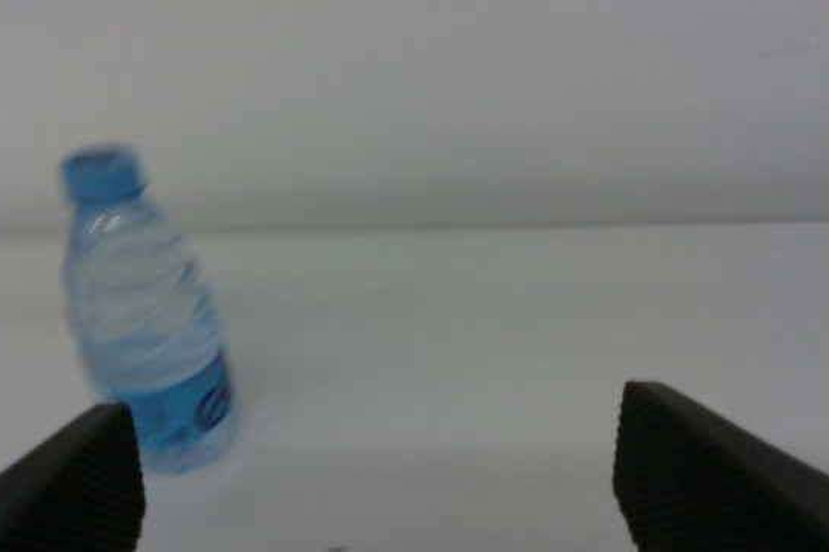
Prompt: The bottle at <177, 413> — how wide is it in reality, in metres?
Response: Somewhere near 0.061 metres.

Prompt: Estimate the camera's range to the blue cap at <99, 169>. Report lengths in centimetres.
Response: Close to 29.9 centimetres.

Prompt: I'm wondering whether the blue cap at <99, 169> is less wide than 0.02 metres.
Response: No.

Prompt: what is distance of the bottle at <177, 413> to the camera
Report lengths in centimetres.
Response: Looks like 32.4 centimetres.

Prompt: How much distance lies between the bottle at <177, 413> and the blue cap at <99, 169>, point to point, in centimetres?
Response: About 11.6 centimetres, straight-line.

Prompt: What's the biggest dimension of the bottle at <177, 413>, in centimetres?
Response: It's 16.1 centimetres long.

